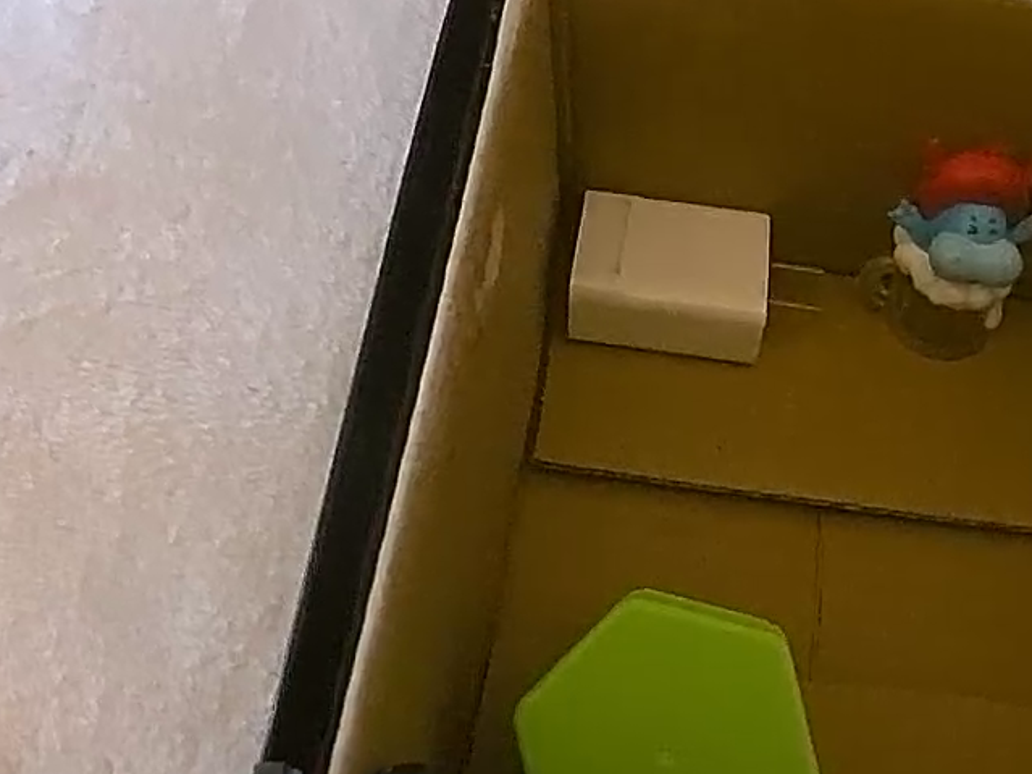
### To stack the troll figurine on top of the charger block near (672, 278), which way across the picture must the troll figurine be moved, left or right?
a) left
b) right
a

### Suppose the troll figurine was accidentally set down in the charger block near (672, 278)'s spot. To return it, should it go left or right in this view?
a) left
b) right
b

